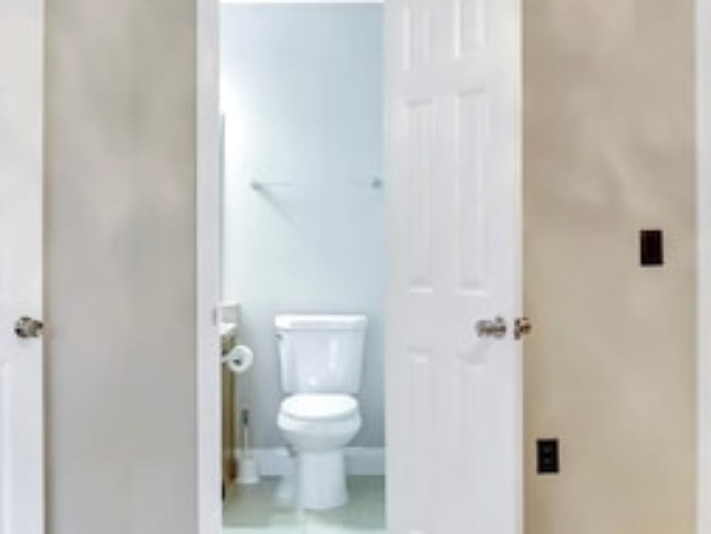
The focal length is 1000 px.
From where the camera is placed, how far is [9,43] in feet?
10.4

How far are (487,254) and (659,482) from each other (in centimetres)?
103

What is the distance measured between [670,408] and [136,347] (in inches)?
69.7

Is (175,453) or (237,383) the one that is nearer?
(175,453)

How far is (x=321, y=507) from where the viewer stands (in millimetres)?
4527

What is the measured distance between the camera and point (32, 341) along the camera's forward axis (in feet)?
10.4

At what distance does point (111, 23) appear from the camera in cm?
346

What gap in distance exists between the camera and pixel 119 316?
11.3ft

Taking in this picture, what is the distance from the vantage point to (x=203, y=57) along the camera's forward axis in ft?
11.4

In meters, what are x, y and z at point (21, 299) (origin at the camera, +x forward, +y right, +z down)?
(3.17, -0.94, 0.10)

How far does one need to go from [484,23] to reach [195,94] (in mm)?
1041

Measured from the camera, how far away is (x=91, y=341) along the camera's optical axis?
134 inches

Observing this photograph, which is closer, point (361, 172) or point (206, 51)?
point (206, 51)

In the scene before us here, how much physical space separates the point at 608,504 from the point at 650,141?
4.04 ft

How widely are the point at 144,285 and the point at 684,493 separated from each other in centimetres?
192

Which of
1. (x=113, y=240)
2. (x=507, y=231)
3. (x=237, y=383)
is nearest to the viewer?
(x=507, y=231)

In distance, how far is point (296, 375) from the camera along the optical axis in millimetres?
4854

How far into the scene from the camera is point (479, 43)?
2.98 m

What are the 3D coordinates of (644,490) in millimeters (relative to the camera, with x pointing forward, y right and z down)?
(3230, 970, 755)

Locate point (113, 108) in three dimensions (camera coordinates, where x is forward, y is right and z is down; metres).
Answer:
(3.46, -0.74, -0.50)

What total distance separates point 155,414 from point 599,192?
1.64m

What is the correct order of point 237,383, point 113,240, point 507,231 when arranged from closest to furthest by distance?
point 507,231 < point 113,240 < point 237,383

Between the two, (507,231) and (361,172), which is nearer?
(507,231)
